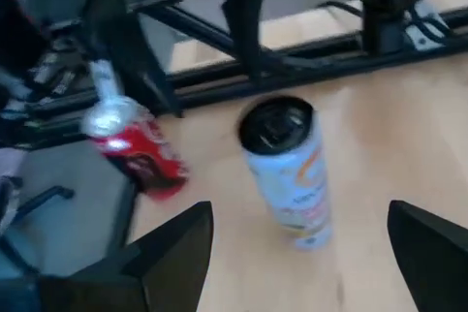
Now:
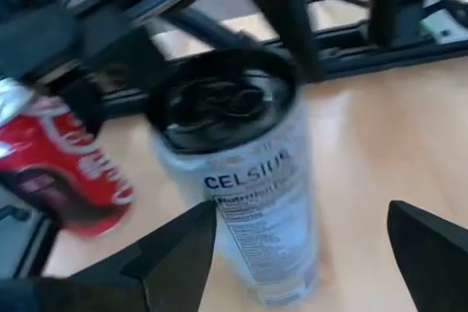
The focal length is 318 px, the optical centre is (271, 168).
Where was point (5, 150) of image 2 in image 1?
[121, 144]
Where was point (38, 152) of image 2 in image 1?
[139, 144]
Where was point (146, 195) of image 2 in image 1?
[198, 171]
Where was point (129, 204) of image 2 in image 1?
[187, 177]
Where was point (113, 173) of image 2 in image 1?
[179, 156]
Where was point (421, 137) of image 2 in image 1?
[397, 125]
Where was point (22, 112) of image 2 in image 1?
[132, 119]
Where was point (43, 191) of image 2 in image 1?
[139, 169]
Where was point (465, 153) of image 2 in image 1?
[427, 136]
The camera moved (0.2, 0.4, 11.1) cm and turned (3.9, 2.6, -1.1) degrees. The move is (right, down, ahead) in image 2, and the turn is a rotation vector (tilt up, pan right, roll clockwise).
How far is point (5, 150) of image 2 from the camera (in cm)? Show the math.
In image 1: (121, 144)
Lens distortion: small
Corrected for the turn = (121, 144) rotated by (-3.9, -2.6, 1.1) degrees = (104, 162)
Disparity in x = 104 - 5 = 99 px
Pixels from centre = 104 - 271 = -167 px
Depth = (focal length × move right - pixels from centre × move ahead) / disparity = (318 × 0.2 - (-167) × 11.1) / 99 = (63.6 - (-1853.7)) / 99 = 1917.3 / 99 = 19.4 cm
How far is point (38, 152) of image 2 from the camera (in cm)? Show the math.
In image 1: (139, 144)
Lens distortion: small
Corrected for the turn = (139, 144) rotated by (-3.9, -2.6, 1.1) degrees = (122, 163)
Disparity in x = 122 - 38 = 84 px
Pixels from centre = 122 - 271 = -149 px
Depth = (focal length × move right - pixels from centre × move ahead) / disparity = (318 × 0.2 - (-149) × 11.1) / 84 = (63.6 - (-1653.9)) / 84 = 1717.5 / 84 = 20.4 cm
